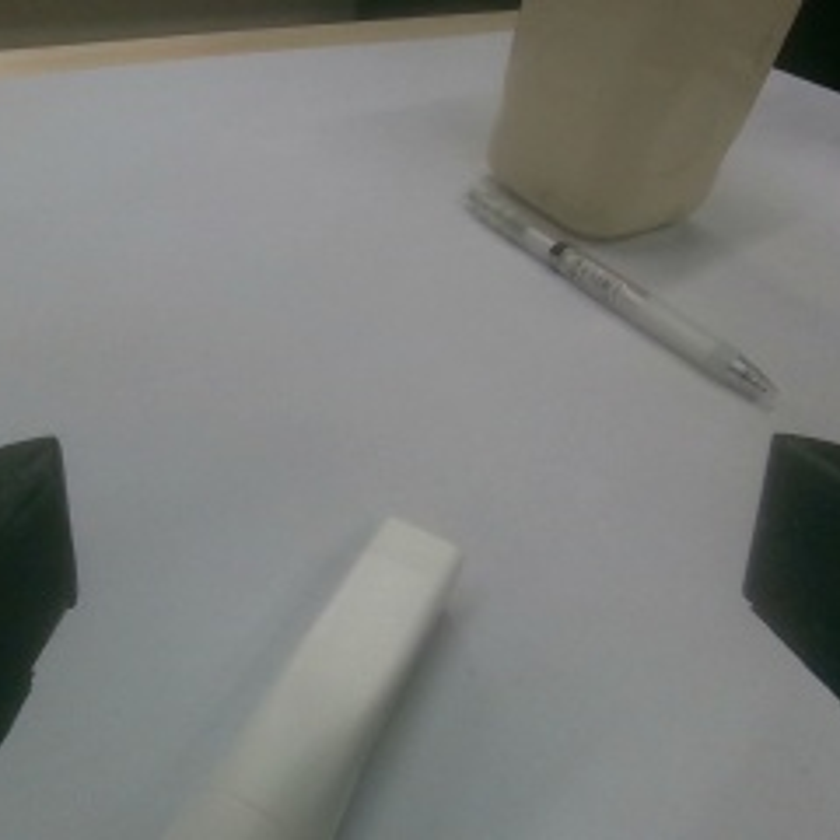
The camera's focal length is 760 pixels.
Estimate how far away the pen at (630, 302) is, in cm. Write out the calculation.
Real span ≈ 14.6 cm
Edge pixels: (469, 192), (773, 399)
Apparent span = √((773 − 469)² + (399 − 192)²) = 368 px
Distance = focal length × real span / apparent span = 760 × 14.6 / 368 = 30.2 cm
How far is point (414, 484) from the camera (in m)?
0.207
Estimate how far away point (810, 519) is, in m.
0.082
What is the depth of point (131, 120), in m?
0.354
